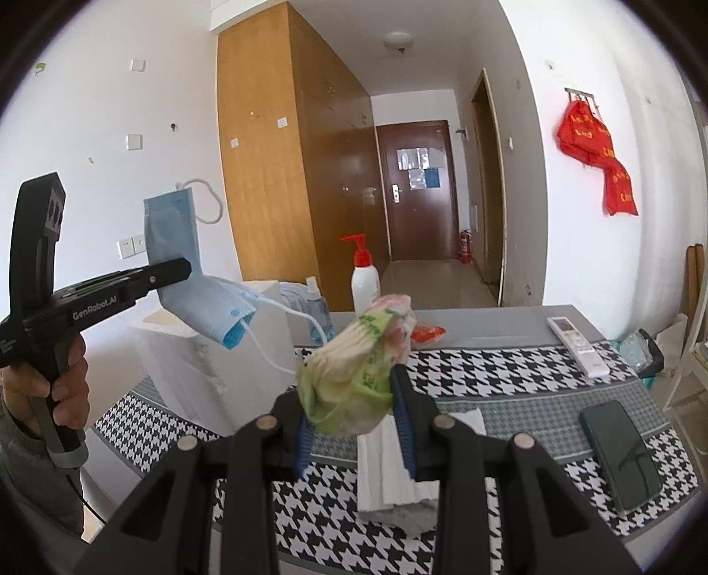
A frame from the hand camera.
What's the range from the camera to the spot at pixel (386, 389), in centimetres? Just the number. 10.2
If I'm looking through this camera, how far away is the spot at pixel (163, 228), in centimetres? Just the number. 16.4
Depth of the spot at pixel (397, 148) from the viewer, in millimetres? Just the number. 3369
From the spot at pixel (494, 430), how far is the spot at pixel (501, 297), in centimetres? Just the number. 208.4
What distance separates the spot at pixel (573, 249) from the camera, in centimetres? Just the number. 103.9
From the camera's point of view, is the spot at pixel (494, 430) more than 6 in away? yes
